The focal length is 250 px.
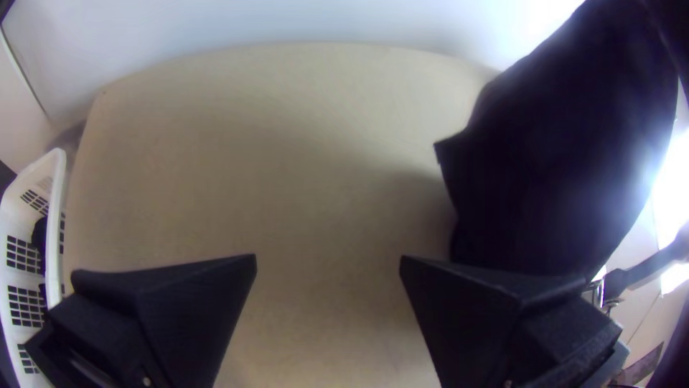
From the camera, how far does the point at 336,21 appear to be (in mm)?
467

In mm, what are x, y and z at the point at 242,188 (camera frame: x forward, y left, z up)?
(280, 99, 12)

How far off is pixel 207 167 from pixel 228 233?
0.302ft

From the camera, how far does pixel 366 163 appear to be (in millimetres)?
320

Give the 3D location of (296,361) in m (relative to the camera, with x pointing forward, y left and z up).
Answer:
(0.218, 0.032, -0.170)

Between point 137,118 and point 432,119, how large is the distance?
1.599 ft

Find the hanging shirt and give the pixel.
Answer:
(552, 158)

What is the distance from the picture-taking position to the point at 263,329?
226mm

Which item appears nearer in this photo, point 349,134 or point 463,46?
point 349,134

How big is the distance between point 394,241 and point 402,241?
0.01 meters

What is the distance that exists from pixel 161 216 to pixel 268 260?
0.14 m

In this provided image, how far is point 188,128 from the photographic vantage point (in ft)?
0.98

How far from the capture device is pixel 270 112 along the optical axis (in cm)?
32.8

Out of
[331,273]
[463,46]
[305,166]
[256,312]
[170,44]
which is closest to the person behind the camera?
[256,312]

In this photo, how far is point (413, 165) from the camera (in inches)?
13.12

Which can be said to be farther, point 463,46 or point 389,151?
point 463,46

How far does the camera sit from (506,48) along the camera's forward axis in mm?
587

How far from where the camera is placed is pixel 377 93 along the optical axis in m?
0.38
